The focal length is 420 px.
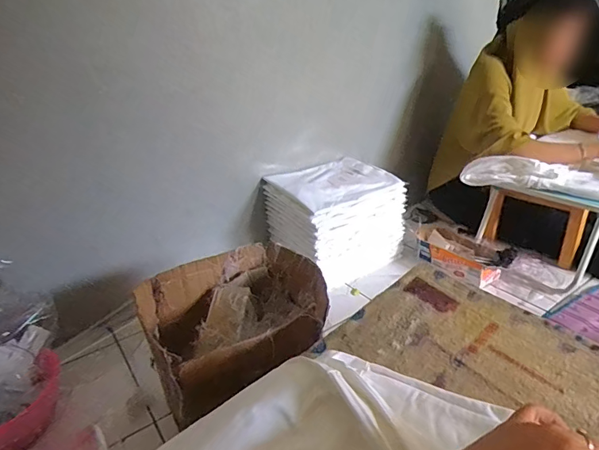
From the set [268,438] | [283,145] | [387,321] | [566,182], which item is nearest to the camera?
[268,438]

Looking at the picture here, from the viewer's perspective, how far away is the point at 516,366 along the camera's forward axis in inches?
18.22

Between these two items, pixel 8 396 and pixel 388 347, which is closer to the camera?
pixel 388 347

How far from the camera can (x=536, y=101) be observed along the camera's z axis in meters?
1.369

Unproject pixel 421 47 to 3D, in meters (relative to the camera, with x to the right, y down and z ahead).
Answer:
(0.415, -0.605, 1.446)

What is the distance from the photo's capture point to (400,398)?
1.473 ft

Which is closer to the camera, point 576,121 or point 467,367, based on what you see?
point 467,367

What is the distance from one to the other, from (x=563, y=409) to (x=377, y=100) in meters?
1.223

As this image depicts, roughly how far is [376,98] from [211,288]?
3.110ft

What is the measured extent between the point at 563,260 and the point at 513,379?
944 mm

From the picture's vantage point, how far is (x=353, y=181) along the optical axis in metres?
1.244

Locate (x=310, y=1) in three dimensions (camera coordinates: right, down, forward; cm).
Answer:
(2.9, -61.3, 116.4)

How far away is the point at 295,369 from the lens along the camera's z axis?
47.5 cm

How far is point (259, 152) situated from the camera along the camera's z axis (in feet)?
4.444

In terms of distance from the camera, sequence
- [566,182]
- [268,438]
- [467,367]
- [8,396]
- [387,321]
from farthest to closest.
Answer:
[566,182], [8,396], [387,321], [467,367], [268,438]

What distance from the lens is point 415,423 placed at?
0.427 m

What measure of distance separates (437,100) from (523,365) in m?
1.306

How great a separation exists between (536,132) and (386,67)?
1.853ft

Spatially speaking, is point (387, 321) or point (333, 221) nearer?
point (387, 321)

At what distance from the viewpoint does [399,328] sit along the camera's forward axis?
537 mm

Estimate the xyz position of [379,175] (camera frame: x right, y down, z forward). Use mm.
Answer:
(239, -147, 1264)

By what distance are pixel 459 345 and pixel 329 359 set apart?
0.156 m

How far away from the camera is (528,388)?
17.31 inches
